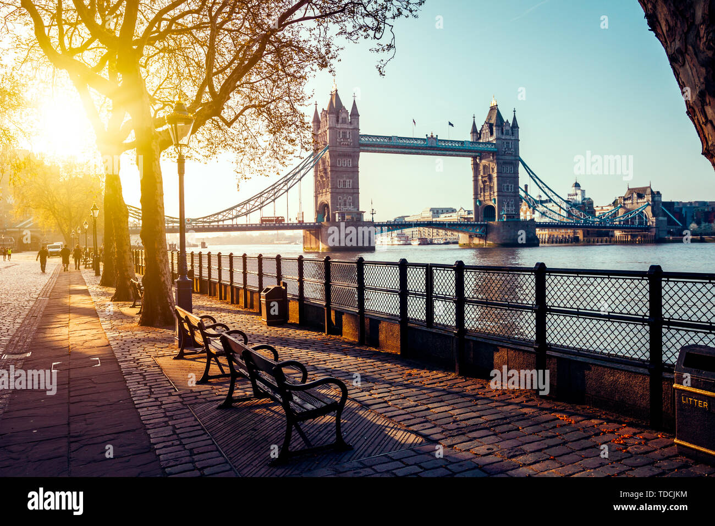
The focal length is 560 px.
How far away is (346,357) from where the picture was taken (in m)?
7.75

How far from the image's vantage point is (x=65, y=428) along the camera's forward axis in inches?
188

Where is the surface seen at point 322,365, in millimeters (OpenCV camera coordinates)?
(-450, 1322, 7215)

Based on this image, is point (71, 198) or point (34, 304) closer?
point (34, 304)

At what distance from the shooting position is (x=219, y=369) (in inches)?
276

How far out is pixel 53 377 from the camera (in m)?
6.72

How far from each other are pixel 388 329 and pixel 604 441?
4.24 meters

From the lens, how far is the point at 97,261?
31.1 meters

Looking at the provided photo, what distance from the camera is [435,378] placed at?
6.52 m

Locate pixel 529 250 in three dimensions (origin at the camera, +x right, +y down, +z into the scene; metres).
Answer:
(22.95, -1.65, 74.75)

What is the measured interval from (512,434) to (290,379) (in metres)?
1.86

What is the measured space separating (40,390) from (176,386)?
1482 millimetres

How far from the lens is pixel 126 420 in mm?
4965

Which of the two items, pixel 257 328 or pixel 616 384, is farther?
pixel 257 328

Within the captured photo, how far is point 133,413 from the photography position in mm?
5168

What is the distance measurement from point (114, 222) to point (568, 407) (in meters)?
15.8

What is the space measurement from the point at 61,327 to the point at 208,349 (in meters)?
6.49

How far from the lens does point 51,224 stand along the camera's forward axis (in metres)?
58.5

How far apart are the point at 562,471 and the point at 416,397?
2113mm

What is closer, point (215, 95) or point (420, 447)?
point (420, 447)

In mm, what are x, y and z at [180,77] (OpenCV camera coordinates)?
(-4975, -5207, 15703)

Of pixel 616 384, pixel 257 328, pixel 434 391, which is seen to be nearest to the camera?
pixel 616 384
